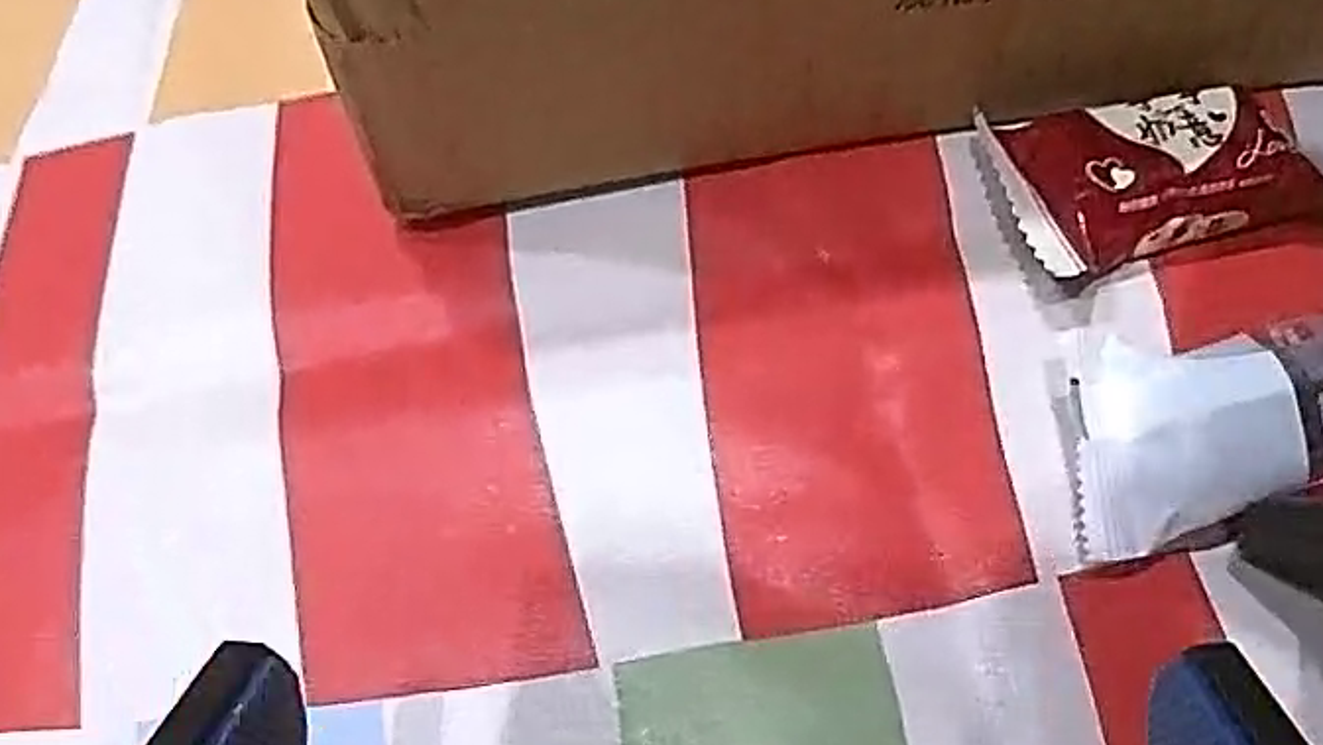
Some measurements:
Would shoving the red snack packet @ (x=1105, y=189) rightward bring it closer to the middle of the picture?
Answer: no
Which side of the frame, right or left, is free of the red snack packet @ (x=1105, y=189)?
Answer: left
